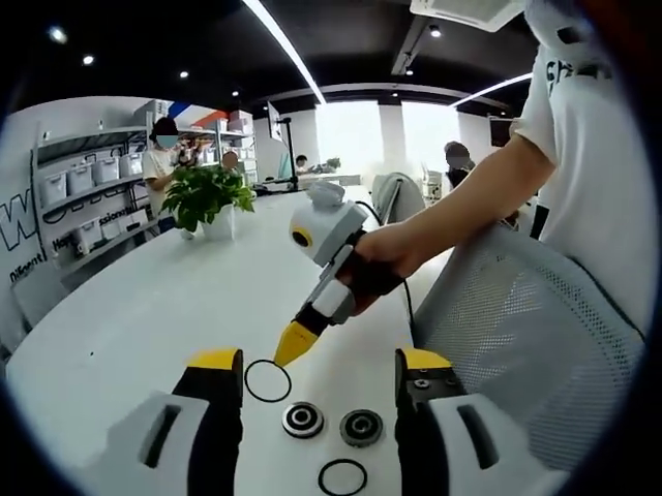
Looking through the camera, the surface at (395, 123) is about 485.2 centimeters away.
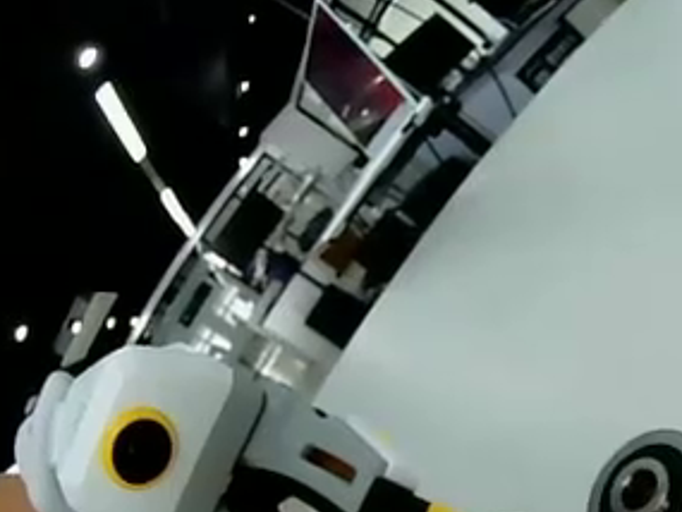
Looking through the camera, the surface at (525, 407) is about 21.5 centimeters away.
